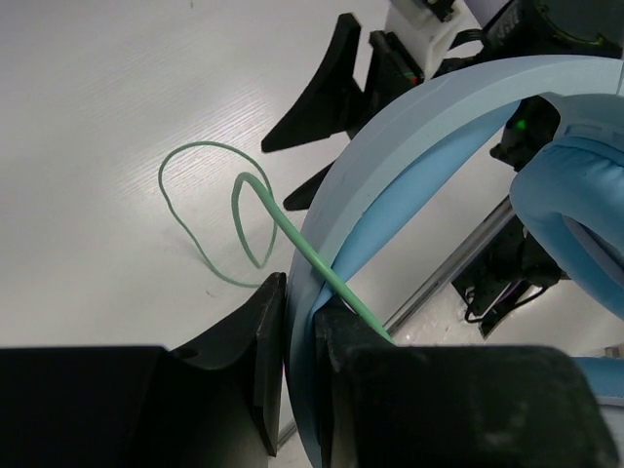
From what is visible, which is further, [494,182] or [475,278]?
[494,182]

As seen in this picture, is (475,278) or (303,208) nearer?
(303,208)

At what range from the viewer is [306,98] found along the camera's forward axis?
30.7 cm

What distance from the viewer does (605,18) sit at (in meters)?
0.230

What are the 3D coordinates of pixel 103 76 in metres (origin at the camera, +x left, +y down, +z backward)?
(0.253, -0.196, -0.453)

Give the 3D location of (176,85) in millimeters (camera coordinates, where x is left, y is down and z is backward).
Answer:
(176, -197, -483)

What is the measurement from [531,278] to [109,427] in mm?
600

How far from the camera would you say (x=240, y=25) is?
0.526 metres

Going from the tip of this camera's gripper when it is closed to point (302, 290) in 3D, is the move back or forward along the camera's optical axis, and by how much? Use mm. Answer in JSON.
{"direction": "back", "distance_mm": 40}

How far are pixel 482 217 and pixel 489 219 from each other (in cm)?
1.6

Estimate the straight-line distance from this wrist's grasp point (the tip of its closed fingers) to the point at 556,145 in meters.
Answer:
0.118

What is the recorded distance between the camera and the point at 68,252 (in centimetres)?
41.5

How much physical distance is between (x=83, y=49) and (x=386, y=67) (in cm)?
39.0

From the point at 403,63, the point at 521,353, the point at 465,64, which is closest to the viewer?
the point at 521,353

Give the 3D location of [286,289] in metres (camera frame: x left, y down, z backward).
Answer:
(0.010, 0.018, -0.136)

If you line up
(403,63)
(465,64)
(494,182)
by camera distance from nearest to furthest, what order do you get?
(403,63), (465,64), (494,182)

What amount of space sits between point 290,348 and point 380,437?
87mm

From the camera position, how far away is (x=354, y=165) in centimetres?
11.2

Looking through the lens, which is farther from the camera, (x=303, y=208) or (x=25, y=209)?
(x=25, y=209)

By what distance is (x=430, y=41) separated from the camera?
232 mm

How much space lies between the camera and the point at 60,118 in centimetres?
43.0

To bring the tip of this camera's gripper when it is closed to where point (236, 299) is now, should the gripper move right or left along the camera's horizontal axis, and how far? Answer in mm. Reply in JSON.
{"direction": "left", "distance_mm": 91}

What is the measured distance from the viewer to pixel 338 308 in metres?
0.106

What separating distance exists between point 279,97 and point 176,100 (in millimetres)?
138

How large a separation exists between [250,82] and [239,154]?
0.106 m

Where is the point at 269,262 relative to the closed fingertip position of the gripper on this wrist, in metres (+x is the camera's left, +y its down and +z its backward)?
(0.053, 0.014, -0.346)

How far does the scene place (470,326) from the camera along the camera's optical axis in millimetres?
594
